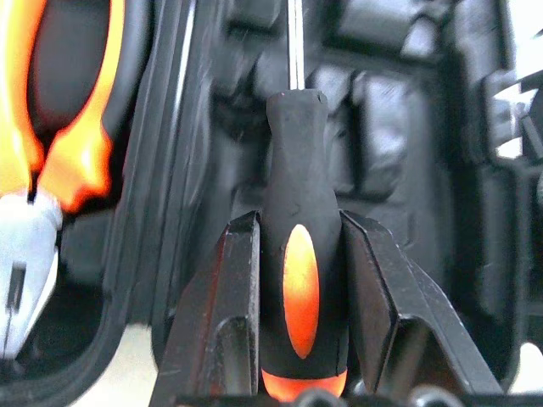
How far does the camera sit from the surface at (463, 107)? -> 13.7cm
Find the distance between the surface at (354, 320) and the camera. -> 7.3cm
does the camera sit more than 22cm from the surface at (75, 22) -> no
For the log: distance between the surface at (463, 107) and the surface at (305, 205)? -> 10.2cm
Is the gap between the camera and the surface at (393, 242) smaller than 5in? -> yes
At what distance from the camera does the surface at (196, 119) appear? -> 10.8cm
